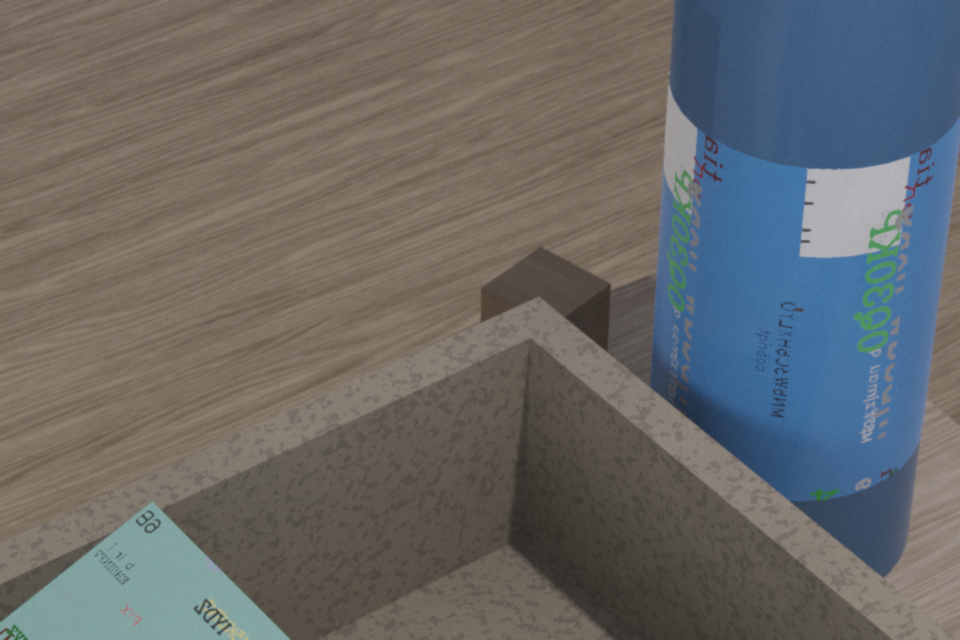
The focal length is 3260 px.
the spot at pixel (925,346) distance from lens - 2.8 feet.
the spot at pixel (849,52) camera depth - 2.6 feet.
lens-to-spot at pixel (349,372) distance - 6.7 feet.
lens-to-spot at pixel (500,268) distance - 7.0 feet.
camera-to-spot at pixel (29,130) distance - 7.3 feet.
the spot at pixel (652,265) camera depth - 7.0 feet.
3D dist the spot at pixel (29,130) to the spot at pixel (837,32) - 4.9 feet.
